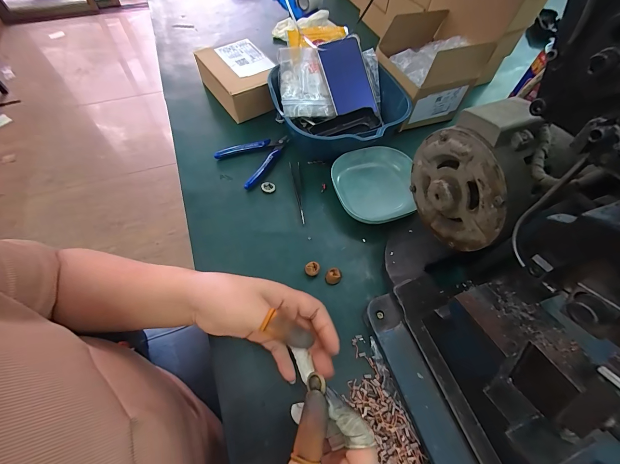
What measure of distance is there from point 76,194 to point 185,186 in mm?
1258

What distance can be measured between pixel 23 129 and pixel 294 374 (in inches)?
84.01

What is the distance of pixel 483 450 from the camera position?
254mm

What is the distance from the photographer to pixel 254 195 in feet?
1.411

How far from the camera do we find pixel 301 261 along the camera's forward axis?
1.238ft

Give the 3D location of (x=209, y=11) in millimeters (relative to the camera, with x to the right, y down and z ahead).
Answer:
(-250, -553, 706)

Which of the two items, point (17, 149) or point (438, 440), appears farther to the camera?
point (17, 149)

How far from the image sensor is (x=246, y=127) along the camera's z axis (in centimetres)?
51.1

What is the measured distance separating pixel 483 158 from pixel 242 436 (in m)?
0.353

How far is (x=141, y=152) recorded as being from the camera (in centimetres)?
145.2

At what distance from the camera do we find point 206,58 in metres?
0.511

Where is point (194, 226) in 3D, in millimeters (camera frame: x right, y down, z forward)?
(-165, -8, 402)

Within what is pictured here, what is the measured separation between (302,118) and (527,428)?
483 mm

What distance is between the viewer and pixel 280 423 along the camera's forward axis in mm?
288

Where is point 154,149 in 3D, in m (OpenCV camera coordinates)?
(-0.800, -0.424, 1.447)

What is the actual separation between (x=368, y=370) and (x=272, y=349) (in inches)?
4.32

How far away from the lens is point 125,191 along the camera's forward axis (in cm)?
133.5

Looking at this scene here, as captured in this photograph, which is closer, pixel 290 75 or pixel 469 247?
pixel 469 247

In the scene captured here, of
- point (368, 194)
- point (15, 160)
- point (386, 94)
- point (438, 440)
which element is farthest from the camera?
point (15, 160)

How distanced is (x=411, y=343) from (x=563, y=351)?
12.8 centimetres

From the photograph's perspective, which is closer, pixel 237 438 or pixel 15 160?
pixel 237 438

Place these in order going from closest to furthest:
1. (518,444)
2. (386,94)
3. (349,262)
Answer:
(518,444) → (349,262) → (386,94)

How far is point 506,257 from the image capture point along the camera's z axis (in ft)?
0.880
